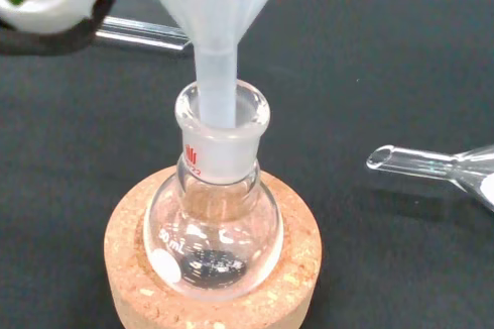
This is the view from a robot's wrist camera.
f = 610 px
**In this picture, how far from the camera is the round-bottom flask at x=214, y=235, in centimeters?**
It's roughly 20.1 cm from the lens.

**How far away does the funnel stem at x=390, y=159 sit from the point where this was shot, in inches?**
About 10.8 in from the camera.

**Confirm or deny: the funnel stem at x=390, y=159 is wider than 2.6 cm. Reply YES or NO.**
NO

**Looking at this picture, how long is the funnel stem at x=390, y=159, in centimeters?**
Around 3.6 cm, longest side.

